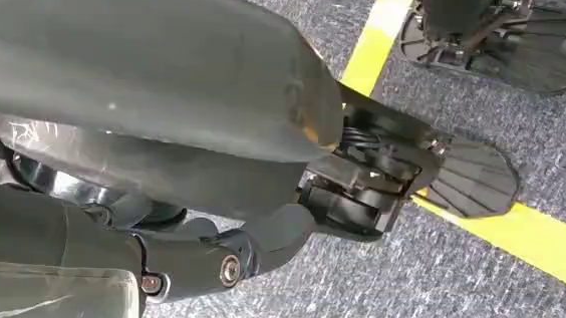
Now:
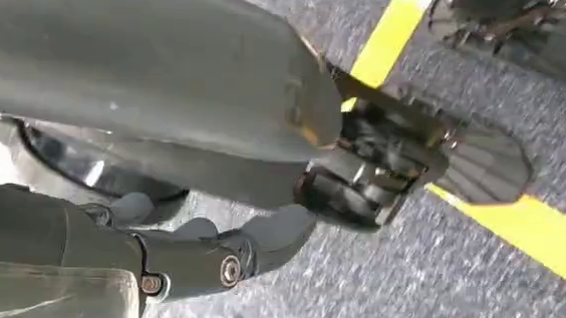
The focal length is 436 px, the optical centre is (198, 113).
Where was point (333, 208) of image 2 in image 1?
[332, 219]
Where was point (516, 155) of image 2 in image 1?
[502, 165]
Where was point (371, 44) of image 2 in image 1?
[350, 70]
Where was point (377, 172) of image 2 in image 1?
[372, 174]
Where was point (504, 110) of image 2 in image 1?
[484, 122]
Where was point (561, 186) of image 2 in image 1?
[549, 190]
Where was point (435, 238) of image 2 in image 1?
[434, 256]
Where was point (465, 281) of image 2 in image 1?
[471, 298]
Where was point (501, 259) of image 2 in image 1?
[503, 271]
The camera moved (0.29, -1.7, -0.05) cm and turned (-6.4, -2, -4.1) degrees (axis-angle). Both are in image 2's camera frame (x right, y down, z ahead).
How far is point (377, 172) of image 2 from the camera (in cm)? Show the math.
Same point in image 1: (372, 174)
Lens distortion: small
Without the rotation = (372, 174) rotated by (6.4, 2, 4.1) degrees = (385, 138)
Shift in y = 138 - 172 = -34 px
Pixels from centre = 138 - 113 = 25 px
Depth = (focal length * move down - pixels from centre * move ahead) / shift = (436 * (-1.7) - 25 * (-0.05)) / (-34) = (-741.2 - (-1.25)) / (-34) = -739.95 / (-34) = 21.8 cm
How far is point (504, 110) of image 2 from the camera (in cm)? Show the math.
Same point in image 1: (484, 122)
Lens distortion: small
Without the rotation = (484, 122) rotated by (6.4, 2, 4.1) degrees = (507, 94)
Shift in y = 94 - 110 = -16 px
Pixels from centre = 94 - 113 = -19 px
Depth = (focal length * move down - pixels from centre * move ahead) / shift = (436 * (-1.7) - (-19) * (-0.05)) / (-16) = (-741.2 - 0.95) / (-16) = -742.15 / (-16) = 46.4 cm
